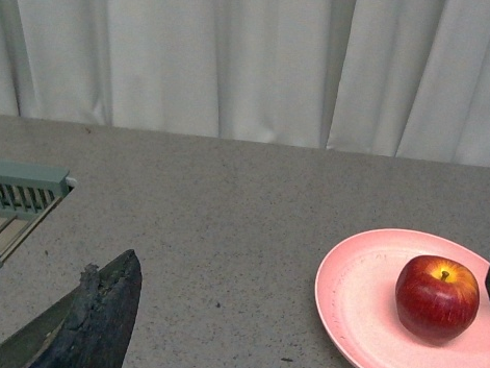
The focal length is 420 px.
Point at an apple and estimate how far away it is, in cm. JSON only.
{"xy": [437, 297], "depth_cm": 38.1}
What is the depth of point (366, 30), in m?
0.634
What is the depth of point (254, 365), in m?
0.386
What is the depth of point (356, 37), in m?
0.639
